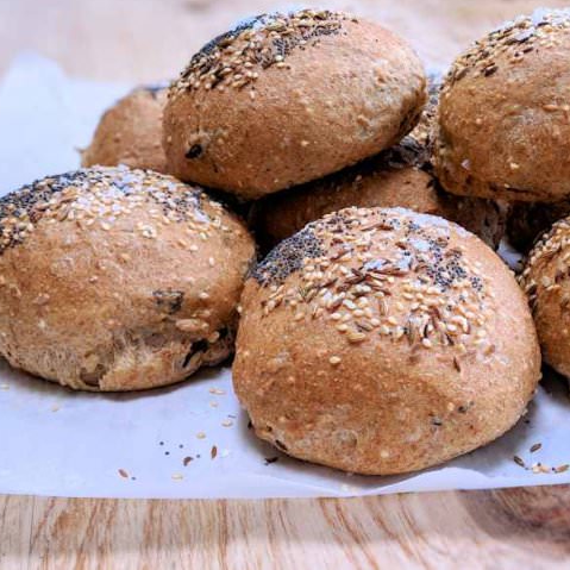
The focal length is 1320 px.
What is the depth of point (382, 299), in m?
0.410
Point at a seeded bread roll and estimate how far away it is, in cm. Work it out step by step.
Location: (383, 344)
Opposite edges: (238, 344), (536, 342)
Apparent size = sqrt((536 - 238)^2 + (344 - 342)^2) = 298 px
Real size ≈ 9.2 cm
Distance from the camera = focal length * real size / apparent size = 1320 * 9.2 / 298 = 40.8 cm
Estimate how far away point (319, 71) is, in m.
0.464
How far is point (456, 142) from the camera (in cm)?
45.8
